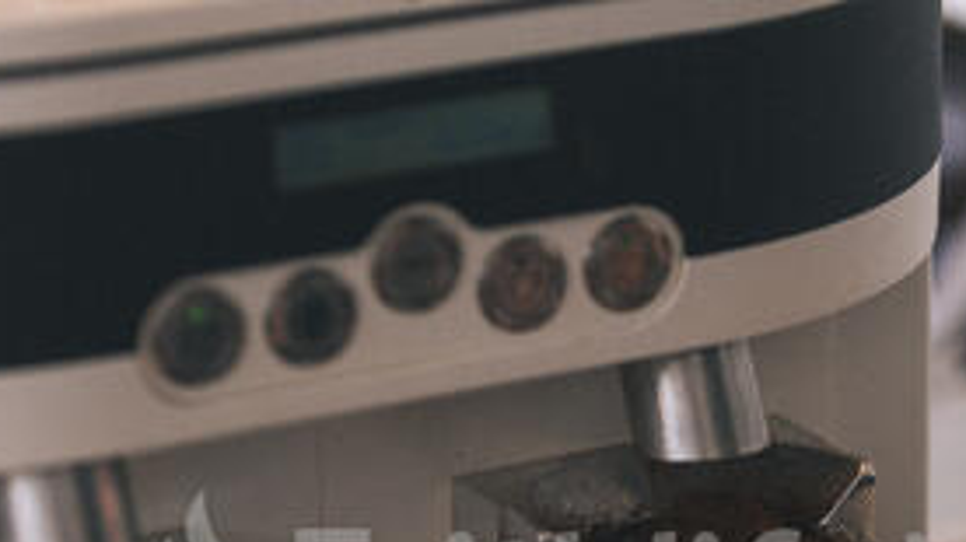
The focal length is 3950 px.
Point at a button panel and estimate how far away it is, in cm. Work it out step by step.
Location: (414, 302)
Edges: (141, 351), (680, 253)
Size in pixels = √((680 - 141)² + (351 - 253)²) = 548 px
Actual size ≈ 15.5 cm
Distance = focal length × actual size / size in pixels = 3950 × 15.5 / 548 = 111.7 cm
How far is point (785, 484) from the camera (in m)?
1.21
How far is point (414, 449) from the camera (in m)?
1.21
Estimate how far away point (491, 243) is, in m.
1.12
